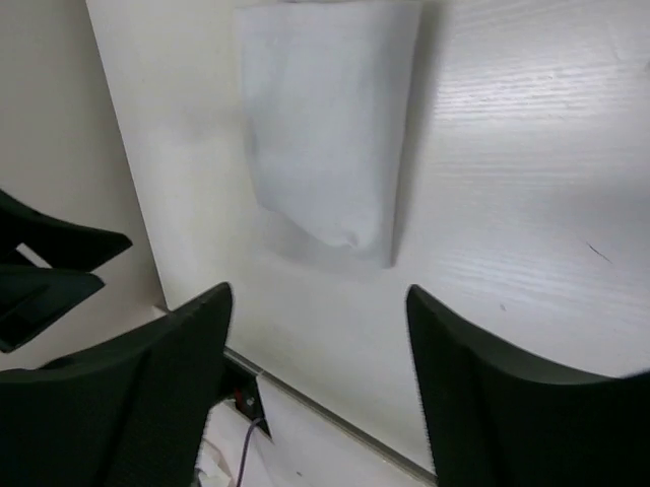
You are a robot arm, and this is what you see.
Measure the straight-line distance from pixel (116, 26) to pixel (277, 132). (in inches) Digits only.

17

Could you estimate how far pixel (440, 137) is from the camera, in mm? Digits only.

267

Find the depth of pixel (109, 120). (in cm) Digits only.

74

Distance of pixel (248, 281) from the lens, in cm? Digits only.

52

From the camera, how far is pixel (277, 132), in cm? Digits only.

34

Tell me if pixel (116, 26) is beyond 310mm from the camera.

yes

